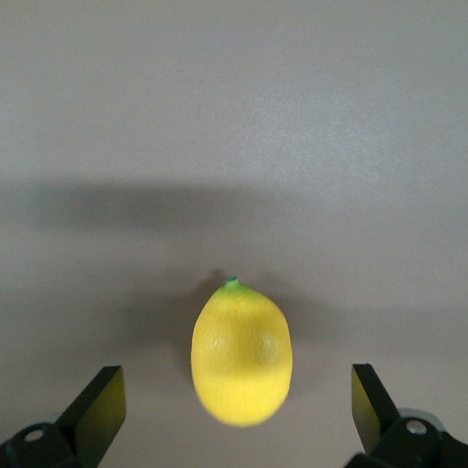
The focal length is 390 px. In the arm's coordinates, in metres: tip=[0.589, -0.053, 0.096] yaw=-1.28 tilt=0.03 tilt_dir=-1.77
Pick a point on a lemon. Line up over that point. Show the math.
Lemon: at (242, 353)
Going straight down, the gripper lands at: (241, 332)
Offset right in the image ≈ 0.000 m
Offset up in the image ≈ -0.010 m
Image right, in the arm's axes = (cos(yaw), sin(yaw)) = (cos(-1.28), sin(-1.28)) = (0.287, -0.958)
Image up, in the arm's axes = (-sin(yaw), cos(yaw)) = (0.958, 0.287)
Move = offset right × image right + offset up × image up = 0.000 × (0.287, -0.958) + (-0.010) × (0.958, 0.287) = (-0.010, -0.003) m
New position = tip + move = (0.589, -0.053) + (-0.010, -0.003) = (0.579, -0.056) m
Length of the move = √((-0.010)² + (-0.003)²) = 0.010 m
Lined up to begin with (within 0.02 m)? 0.010 < 0.02, so yes
